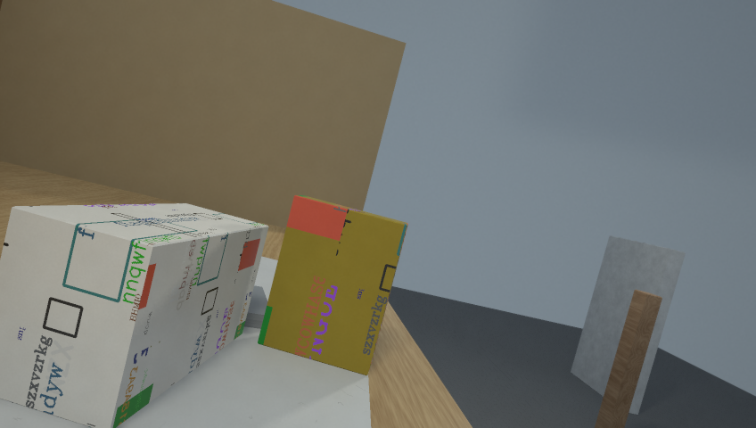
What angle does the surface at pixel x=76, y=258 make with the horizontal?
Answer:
90°
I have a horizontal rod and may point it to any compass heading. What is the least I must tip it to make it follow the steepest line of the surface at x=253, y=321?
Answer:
90°
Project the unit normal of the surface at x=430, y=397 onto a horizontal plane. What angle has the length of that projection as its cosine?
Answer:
90°
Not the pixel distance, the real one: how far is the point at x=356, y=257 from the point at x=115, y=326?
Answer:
0.179 meters
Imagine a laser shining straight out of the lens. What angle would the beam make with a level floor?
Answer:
3°
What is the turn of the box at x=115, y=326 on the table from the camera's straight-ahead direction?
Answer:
5°
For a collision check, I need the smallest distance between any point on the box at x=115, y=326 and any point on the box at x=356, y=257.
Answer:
0.016 meters
